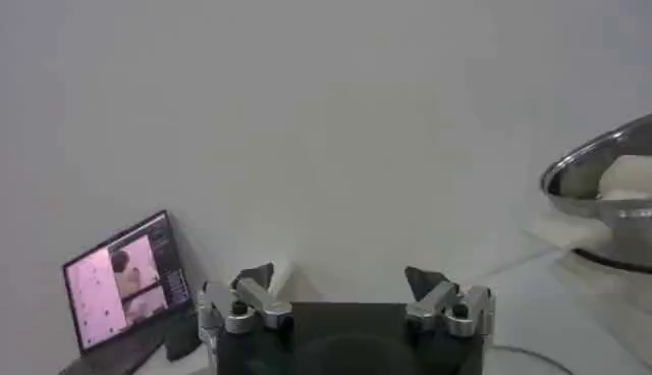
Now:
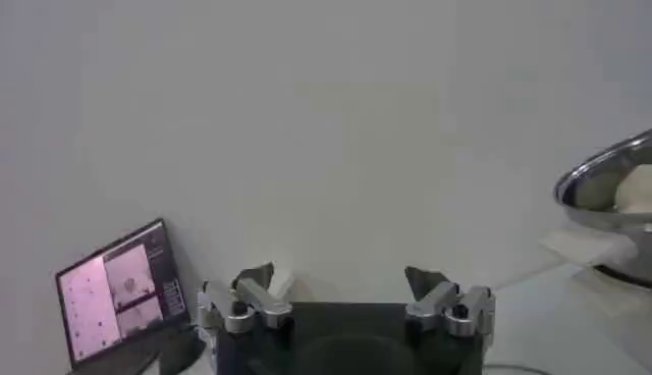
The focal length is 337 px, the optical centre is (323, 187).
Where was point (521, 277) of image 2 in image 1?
[512, 265]
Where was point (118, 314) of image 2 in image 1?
[124, 303]
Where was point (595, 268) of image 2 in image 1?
[575, 252]
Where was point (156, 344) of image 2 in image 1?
[161, 331]
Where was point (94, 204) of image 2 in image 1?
[98, 197]
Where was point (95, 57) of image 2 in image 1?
[97, 53]
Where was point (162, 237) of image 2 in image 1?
[165, 229]
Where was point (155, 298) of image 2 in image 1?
[159, 287]
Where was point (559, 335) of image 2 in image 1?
[546, 318]
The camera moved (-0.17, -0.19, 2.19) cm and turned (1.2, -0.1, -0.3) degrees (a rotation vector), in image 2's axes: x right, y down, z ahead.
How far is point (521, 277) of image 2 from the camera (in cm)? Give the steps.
Match in image 1: (512, 265)
Lens distortion: small
With the camera's turn undone = (512, 265) rotated by (-1.2, 0.1, 0.3) degrees = (513, 274)
Shift in x = 513 - 521 = -8 px, too small to triangulate
Depth by eye ≈ 66.0 cm
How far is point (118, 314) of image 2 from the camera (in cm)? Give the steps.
Match in image 1: (124, 303)
Lens distortion: small
With the camera's turn undone = (124, 303) rotated by (-1.2, 0.1, 0.3) degrees = (123, 310)
Shift in x = 123 - 118 = 5 px, too small to triangulate
Depth by eye ≈ 79.3 cm
